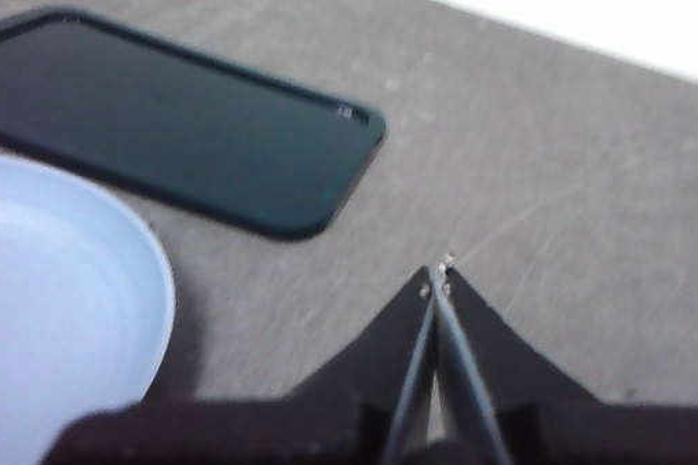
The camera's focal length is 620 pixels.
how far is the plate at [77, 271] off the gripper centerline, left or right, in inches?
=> 6 inches left
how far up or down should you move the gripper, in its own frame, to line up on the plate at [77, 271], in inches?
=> 3 inches down
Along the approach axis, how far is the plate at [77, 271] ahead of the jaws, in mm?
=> ~133 millimetres
